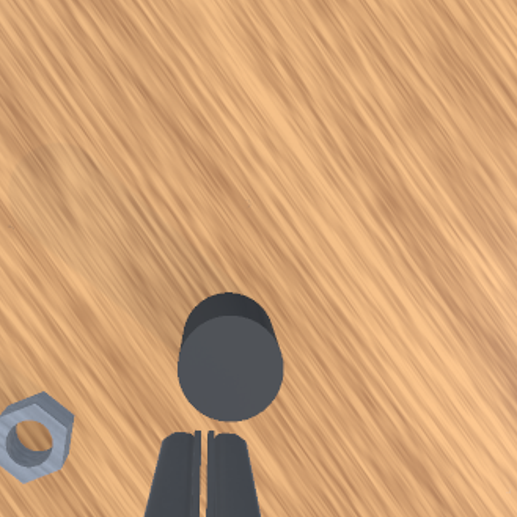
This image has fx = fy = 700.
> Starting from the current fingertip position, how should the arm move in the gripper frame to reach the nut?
5.2 centimeters left, 6.6 centimeters down and 4.8 centimeters forward in the gripper frame.
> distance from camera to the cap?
Estimated at 17.0 centimeters.
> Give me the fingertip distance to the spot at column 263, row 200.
The gap is 8.9 centimeters.
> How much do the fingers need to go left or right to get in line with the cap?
0.5 centimeters right or so.
